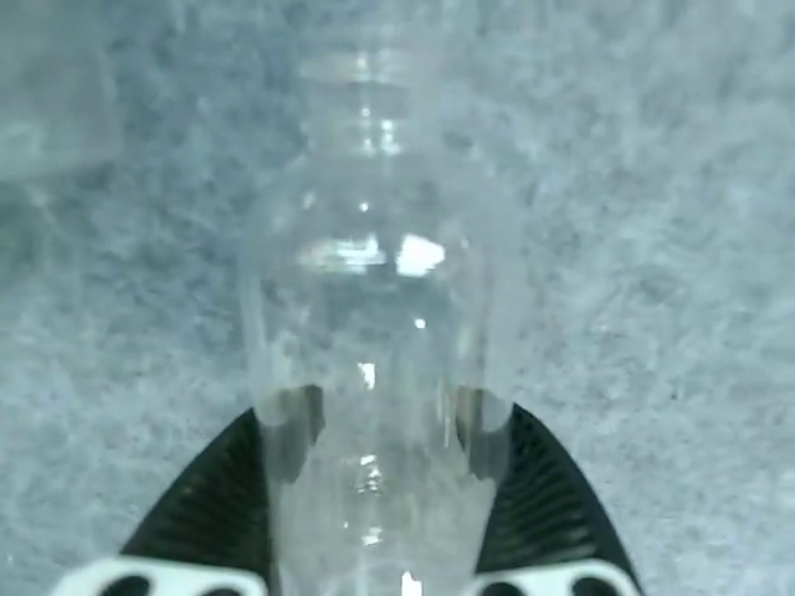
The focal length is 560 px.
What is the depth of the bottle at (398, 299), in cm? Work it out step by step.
Real size ≈ 5.2 cm
Edge pixels: (244, 317), (488, 289)
Size in the image = √((488 − 244)² + (317 − 289)²) = 246 px
Distance = focal length × real size / size in the image = 560 × 5.2 / 246 = 11.8 cm
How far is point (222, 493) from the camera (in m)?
0.091
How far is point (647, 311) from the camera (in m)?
0.120
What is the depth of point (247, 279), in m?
0.116
